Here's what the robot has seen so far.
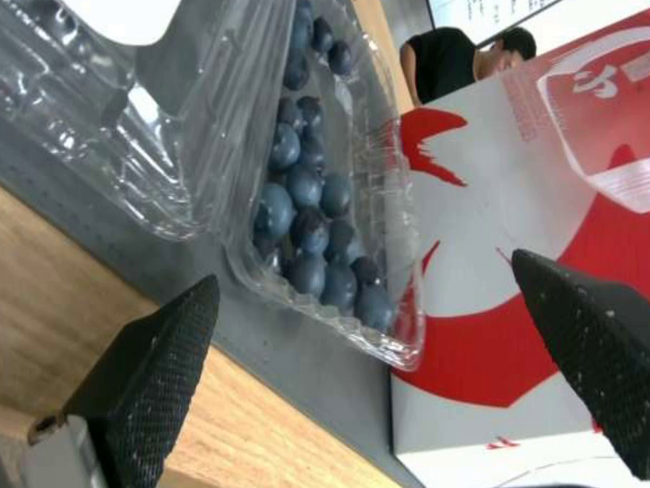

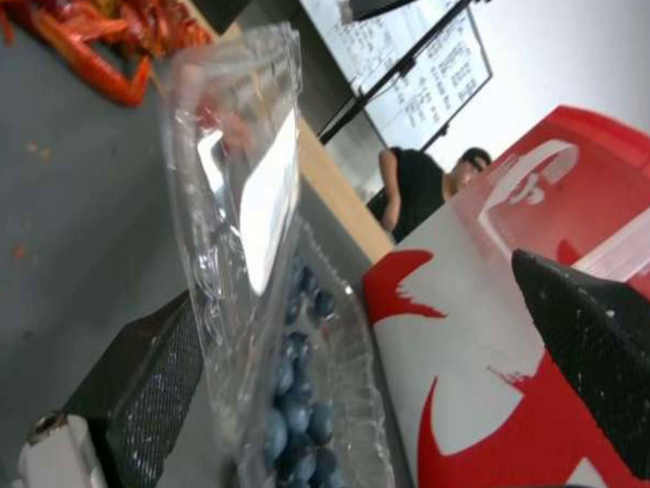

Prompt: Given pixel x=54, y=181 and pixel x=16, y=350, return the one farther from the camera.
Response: pixel x=54, y=181

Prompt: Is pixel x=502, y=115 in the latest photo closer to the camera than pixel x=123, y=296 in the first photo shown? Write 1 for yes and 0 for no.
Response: 0

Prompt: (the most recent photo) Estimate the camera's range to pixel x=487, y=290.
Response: around 328mm

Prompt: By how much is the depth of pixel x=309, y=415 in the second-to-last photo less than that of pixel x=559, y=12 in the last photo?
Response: 2335mm

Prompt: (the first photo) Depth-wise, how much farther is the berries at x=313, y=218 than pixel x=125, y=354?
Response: around 77mm

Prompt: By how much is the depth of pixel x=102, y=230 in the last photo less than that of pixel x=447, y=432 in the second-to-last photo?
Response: 79mm

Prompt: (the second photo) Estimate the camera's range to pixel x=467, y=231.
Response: around 383mm

